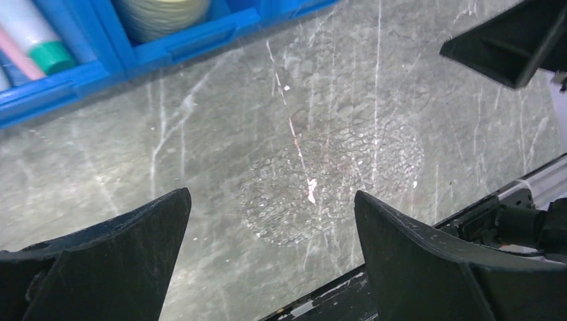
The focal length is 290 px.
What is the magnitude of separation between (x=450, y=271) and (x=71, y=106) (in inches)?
12.98

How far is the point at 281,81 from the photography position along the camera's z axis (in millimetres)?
361

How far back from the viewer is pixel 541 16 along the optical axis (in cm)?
20.2

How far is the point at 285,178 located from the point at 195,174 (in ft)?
0.352

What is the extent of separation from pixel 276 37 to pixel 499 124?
0.449m

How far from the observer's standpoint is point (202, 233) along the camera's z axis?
0.316m

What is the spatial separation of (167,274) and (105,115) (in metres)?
0.228

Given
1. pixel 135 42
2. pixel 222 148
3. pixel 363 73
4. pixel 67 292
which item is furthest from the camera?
pixel 363 73

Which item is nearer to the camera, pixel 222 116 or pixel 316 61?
pixel 222 116

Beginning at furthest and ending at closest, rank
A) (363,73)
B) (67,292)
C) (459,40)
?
(363,73), (459,40), (67,292)

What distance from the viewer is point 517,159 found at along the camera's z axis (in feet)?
1.782

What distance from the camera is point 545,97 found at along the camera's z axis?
588mm

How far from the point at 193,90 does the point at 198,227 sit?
150mm

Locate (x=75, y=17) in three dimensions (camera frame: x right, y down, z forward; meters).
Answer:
(-0.158, -0.111, 0.218)

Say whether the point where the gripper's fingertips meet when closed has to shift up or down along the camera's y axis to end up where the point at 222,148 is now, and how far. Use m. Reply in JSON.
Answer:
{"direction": "up", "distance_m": 0.034}

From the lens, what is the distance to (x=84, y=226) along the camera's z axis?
0.900 ft

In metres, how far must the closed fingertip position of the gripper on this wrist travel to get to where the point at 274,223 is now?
0.207

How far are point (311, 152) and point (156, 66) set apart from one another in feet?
0.662

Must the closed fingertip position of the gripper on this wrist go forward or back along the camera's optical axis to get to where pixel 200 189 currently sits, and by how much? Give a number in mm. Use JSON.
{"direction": "forward", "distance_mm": 168}

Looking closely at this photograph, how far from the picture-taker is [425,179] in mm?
447

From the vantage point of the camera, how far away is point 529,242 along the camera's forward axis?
0.445 m

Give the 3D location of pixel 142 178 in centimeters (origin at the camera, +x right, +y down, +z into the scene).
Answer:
(-14.4, 1.6, 29.6)

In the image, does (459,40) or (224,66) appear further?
(224,66)

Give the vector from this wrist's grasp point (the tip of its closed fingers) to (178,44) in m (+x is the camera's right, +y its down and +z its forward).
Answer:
(-0.090, -0.126, 0.114)

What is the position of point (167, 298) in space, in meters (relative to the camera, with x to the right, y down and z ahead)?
(-0.120, 0.142, 0.299)

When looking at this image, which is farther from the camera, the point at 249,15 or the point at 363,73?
the point at 363,73

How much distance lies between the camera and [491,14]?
20.94 inches
